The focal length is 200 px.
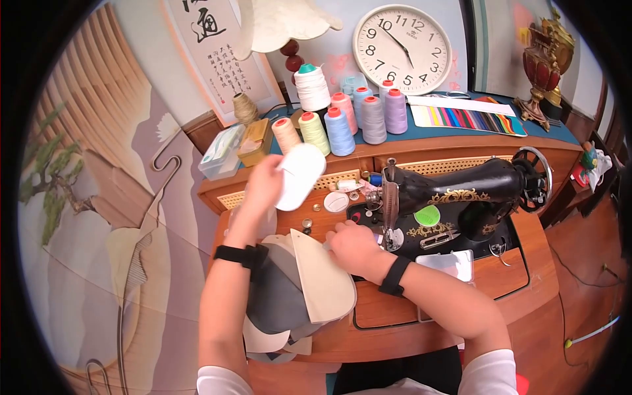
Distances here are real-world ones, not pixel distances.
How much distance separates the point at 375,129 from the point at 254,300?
16.87 inches

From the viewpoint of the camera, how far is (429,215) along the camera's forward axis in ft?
1.368

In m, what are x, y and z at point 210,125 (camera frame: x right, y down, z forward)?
(-0.511, -0.388, 0.732)

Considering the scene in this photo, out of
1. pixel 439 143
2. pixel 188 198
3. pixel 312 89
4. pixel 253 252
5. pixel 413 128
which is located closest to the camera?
pixel 253 252

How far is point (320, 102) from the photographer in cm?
37.9

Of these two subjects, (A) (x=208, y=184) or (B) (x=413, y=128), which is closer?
(B) (x=413, y=128)

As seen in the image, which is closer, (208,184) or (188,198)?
(208,184)

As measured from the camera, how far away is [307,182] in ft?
1.260

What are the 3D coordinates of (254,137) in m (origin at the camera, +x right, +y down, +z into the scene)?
(-0.192, -0.205, 0.498)

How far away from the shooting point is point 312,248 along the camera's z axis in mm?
423

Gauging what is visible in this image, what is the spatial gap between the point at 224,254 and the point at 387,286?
24.8cm

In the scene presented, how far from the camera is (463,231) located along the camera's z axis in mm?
370

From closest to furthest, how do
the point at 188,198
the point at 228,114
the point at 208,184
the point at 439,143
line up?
the point at 439,143 < the point at 208,184 < the point at 228,114 < the point at 188,198

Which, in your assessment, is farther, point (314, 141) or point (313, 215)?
point (313, 215)

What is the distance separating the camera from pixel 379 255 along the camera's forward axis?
0.308 m

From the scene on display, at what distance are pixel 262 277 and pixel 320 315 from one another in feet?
0.435

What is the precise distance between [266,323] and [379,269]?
8.65 inches

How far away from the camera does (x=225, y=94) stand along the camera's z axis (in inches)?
23.40

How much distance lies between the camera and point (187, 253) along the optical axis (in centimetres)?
92.4

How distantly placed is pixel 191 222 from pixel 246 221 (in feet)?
2.774

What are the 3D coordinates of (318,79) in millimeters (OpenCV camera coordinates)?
(-14, -265, 340)

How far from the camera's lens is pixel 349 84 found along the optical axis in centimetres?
50.0

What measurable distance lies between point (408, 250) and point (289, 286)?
0.251 m
